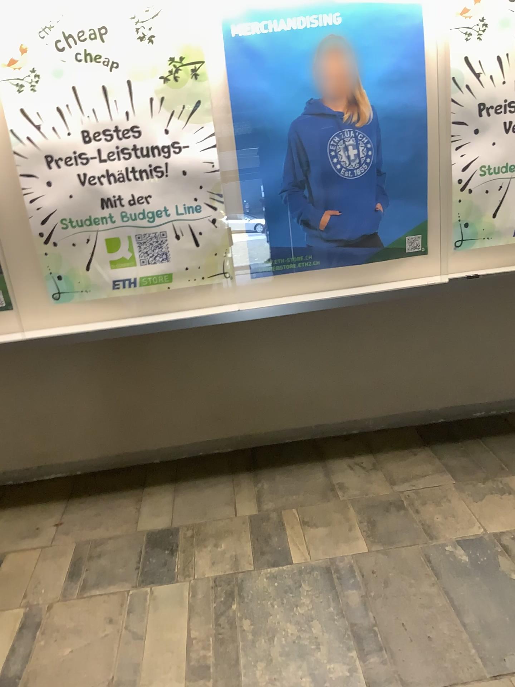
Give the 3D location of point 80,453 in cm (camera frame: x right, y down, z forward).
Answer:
(-89, 59, 290)

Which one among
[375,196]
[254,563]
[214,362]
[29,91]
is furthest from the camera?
[214,362]

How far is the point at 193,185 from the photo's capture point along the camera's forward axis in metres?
2.51

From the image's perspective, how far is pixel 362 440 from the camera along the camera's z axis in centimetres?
292

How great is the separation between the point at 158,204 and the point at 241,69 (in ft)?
2.15

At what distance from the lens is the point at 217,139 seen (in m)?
2.47

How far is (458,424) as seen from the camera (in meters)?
2.95

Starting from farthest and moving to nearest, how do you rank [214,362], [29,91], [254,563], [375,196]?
[214,362] > [375,196] > [29,91] > [254,563]

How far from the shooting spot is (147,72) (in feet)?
7.72

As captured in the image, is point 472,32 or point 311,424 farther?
point 311,424

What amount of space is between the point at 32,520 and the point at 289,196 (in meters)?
1.86

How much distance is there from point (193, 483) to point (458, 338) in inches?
58.9

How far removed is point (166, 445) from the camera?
2.93 metres

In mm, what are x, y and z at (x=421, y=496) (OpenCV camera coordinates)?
(690, 672, 2400)

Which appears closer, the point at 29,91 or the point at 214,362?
the point at 29,91

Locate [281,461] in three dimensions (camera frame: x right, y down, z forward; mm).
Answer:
(124, 613, 2801)

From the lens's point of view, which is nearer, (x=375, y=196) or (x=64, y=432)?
(x=375, y=196)

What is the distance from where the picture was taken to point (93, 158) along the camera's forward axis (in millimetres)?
2434

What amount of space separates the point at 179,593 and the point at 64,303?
1.36m

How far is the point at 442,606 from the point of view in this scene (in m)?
1.85

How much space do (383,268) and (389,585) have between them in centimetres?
140

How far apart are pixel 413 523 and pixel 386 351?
0.91 metres

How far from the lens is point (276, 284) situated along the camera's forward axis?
2.68m
